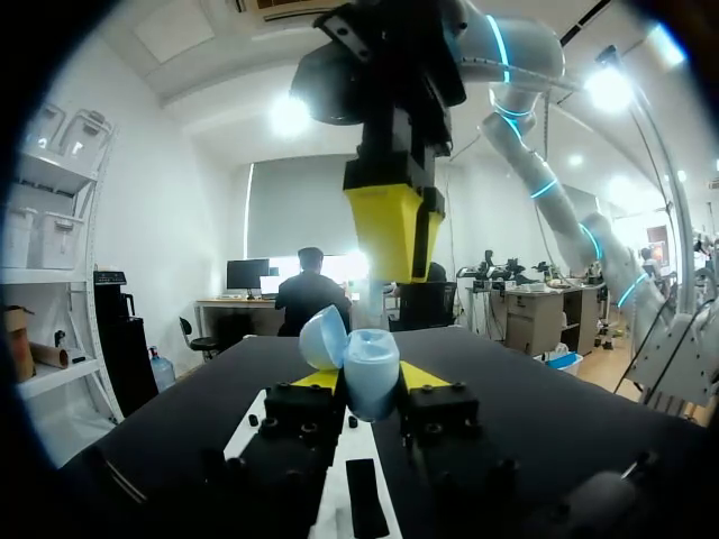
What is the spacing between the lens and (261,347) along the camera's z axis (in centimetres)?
55.3

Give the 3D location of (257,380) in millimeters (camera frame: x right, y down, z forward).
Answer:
(-199, 187, 355)

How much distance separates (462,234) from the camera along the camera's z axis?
9.128 feet

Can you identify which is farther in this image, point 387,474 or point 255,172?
point 255,172

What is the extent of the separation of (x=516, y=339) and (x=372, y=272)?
6.352ft

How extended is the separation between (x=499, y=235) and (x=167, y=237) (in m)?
3.712

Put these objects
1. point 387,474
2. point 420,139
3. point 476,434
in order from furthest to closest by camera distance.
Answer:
point 387,474, point 420,139, point 476,434

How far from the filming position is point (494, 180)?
274.9 centimetres

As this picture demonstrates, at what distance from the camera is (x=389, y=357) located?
107 millimetres

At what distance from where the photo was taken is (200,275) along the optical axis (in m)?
2.012

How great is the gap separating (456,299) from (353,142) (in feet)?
7.257

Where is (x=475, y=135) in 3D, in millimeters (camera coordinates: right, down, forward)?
(1201, -1586, 2154)

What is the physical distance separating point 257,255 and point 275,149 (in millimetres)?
1295

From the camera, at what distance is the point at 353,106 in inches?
4.76

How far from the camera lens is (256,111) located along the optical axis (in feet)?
5.305

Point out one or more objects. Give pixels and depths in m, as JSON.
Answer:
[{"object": "earbud case", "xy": [356, 362], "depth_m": 0.105}]

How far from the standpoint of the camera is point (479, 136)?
217.7 cm
